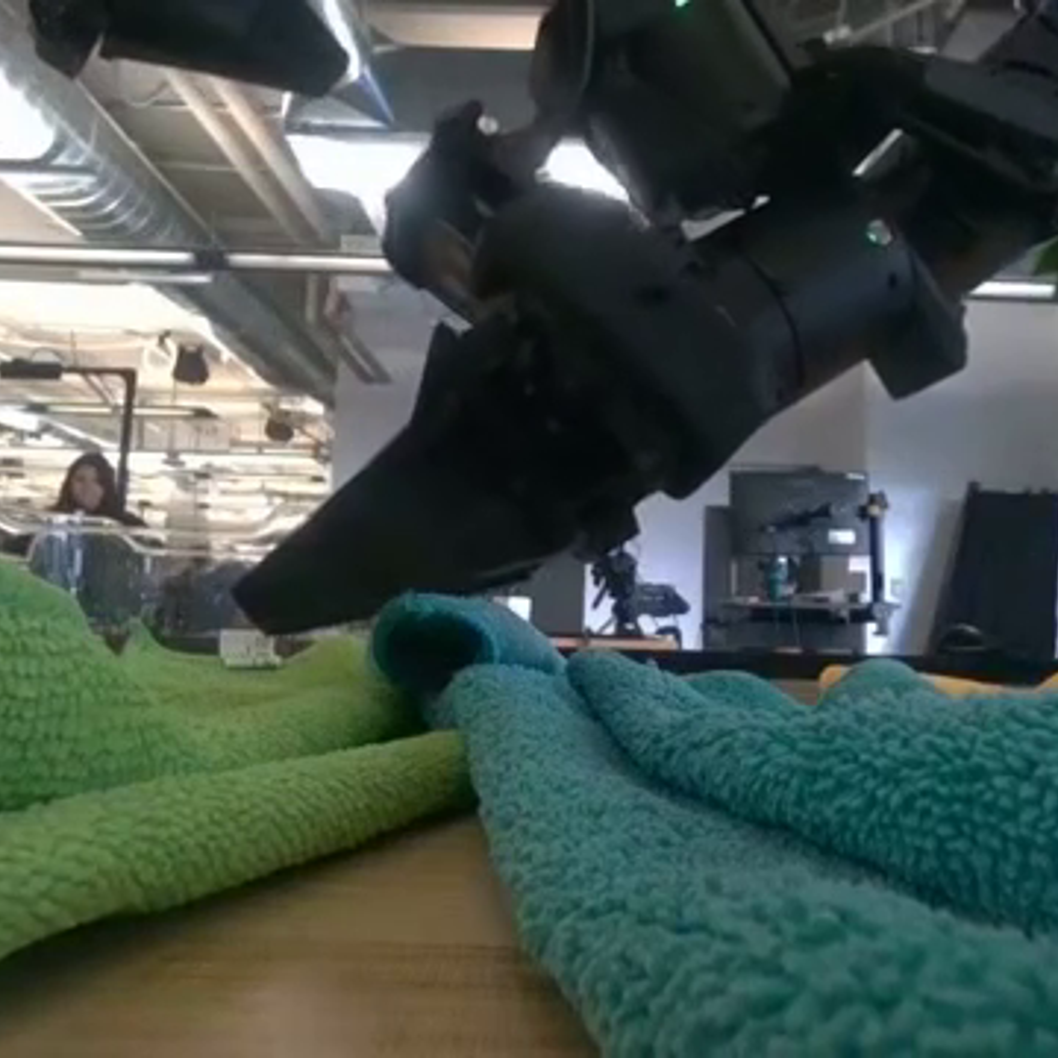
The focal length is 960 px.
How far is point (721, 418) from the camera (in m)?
0.178
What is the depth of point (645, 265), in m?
0.179
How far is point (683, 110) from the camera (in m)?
0.267
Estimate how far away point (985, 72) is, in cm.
26.9
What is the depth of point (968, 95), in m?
0.262
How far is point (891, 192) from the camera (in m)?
0.302
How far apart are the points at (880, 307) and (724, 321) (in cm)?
5.3
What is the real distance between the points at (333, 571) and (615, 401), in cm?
8.8
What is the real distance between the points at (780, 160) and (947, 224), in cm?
5.4
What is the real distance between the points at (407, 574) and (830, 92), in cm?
18.5
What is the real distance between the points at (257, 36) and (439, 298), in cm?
12.1
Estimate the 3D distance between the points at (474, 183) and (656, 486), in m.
0.106
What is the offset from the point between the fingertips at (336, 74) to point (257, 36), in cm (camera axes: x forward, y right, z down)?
-3.3, -1.7, 0.3
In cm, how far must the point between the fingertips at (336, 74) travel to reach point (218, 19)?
5.0
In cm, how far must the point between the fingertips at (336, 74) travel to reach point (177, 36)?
5.4
